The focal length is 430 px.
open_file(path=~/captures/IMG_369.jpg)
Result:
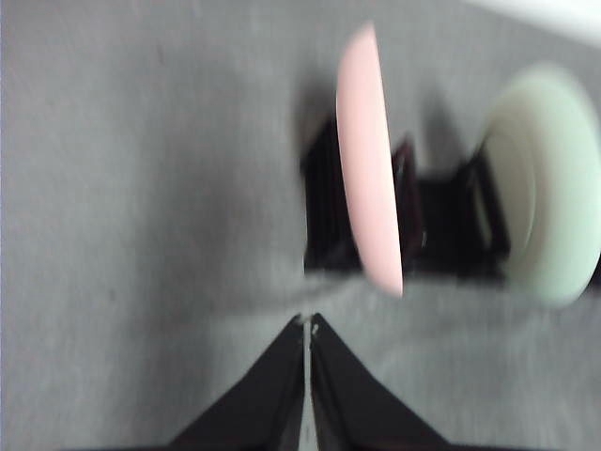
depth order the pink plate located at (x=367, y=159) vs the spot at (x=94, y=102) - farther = spot at (x=94, y=102)
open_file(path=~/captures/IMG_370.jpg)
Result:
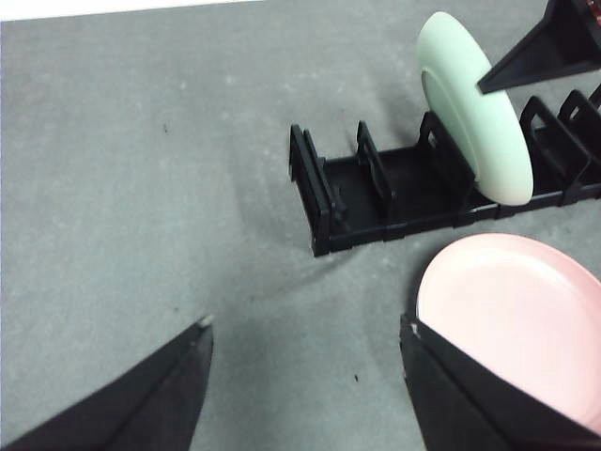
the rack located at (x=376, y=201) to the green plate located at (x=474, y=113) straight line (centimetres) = 16.0
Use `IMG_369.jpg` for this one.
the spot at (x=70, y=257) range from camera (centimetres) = 32.0
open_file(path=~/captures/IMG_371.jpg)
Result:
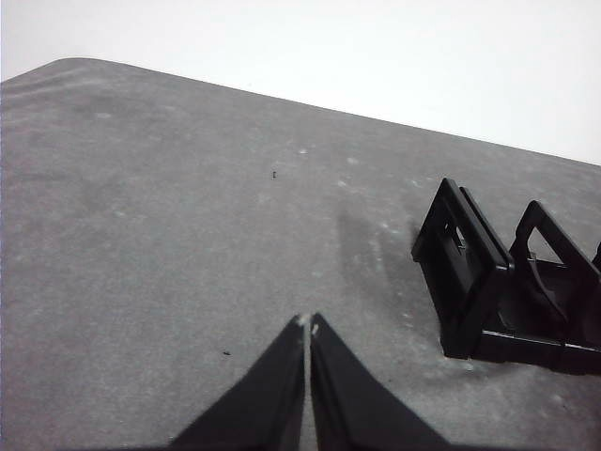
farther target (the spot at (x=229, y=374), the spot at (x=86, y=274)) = spot at (x=86, y=274)
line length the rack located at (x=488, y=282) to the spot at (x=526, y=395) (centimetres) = 8.4
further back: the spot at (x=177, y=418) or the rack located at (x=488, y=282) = rack located at (x=488, y=282)
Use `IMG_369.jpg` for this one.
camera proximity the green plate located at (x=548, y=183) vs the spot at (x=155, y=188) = green plate located at (x=548, y=183)
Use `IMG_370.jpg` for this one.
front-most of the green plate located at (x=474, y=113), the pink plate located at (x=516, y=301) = green plate
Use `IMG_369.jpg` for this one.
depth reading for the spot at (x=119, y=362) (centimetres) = 30.4
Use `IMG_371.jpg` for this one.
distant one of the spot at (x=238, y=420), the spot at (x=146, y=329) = spot at (x=146, y=329)
